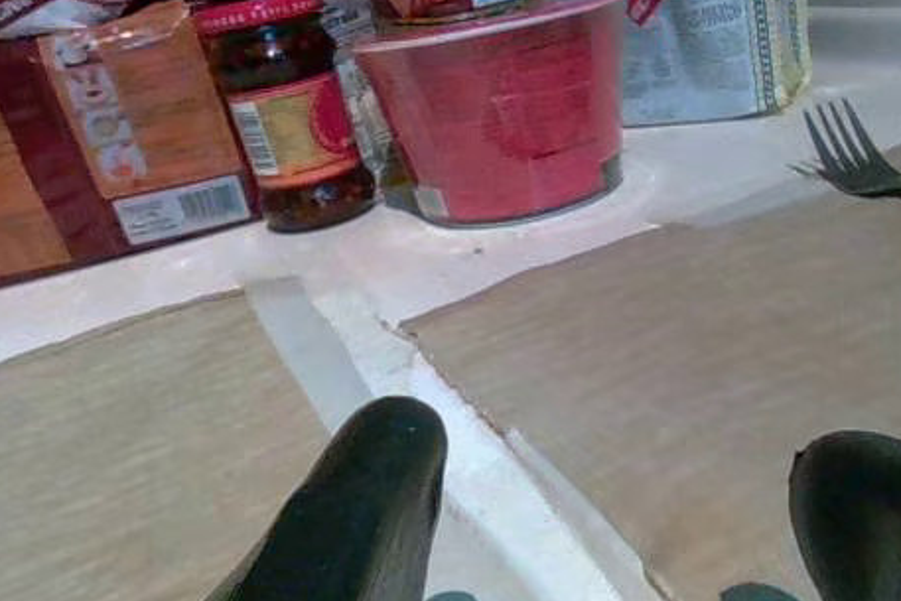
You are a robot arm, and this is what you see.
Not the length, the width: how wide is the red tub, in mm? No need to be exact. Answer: ~106 millimetres
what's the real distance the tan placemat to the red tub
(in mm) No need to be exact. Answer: ~179 millimetres
